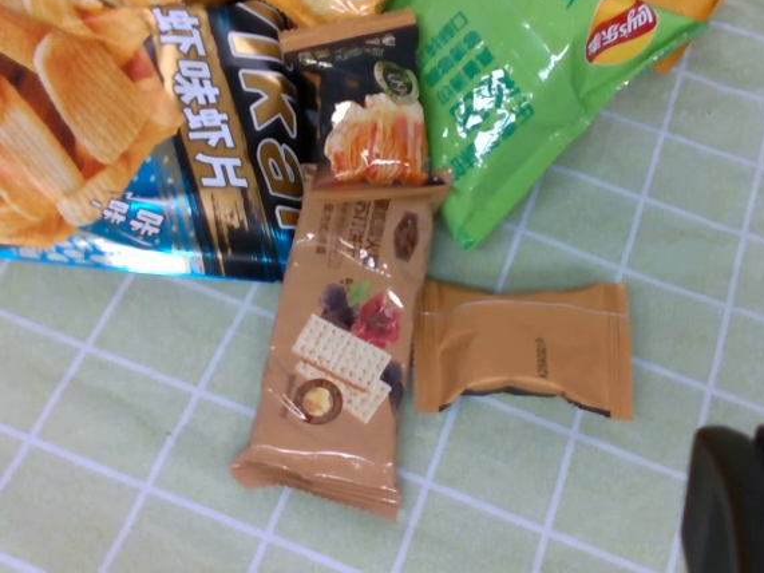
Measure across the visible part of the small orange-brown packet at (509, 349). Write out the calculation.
Actual size ≈ 8.4 cm
Edges: (414, 347), (630, 352)
Size in pixels = √((630 - 414)² + (352 - 347)²) = 216 px
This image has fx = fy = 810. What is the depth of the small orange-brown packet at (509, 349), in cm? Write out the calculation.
Depth = focal length · actual size / size in pixels = 810 · 8.4 / 216 = 31.5 cm
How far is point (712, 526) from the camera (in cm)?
10.4
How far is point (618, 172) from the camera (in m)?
0.371
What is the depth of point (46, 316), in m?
0.314
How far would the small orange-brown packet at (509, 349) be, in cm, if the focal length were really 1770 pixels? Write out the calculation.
Depth = focal length · actual size / size in pixels = 1770 · 8.4 / 216 = 68.8 cm
